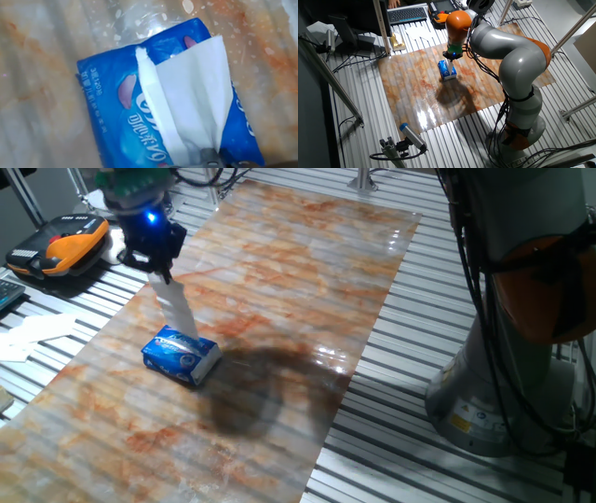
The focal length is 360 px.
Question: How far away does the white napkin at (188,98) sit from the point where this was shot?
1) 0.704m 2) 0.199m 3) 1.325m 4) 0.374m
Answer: 2)

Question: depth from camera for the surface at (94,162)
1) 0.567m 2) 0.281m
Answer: 2)

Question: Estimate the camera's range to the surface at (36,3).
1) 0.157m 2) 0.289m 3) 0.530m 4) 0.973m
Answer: 2)

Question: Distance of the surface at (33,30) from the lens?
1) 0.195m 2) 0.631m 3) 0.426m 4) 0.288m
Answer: 4)

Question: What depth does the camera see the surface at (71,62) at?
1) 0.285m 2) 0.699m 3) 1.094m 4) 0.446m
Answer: 1)

